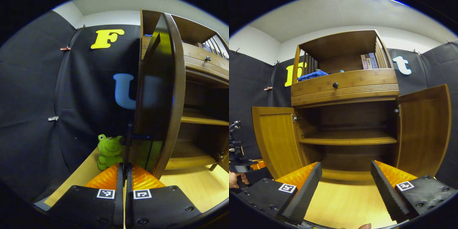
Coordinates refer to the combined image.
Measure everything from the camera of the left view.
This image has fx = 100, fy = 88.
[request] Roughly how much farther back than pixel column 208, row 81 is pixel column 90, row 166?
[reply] 195 mm
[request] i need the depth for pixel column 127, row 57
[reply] 702 mm
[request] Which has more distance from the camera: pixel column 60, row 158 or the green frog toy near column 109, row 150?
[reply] pixel column 60, row 158
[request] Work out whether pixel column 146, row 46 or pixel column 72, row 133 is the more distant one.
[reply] pixel column 72, row 133
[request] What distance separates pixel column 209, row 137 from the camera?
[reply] 465 mm
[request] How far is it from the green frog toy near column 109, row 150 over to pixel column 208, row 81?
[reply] 645 mm
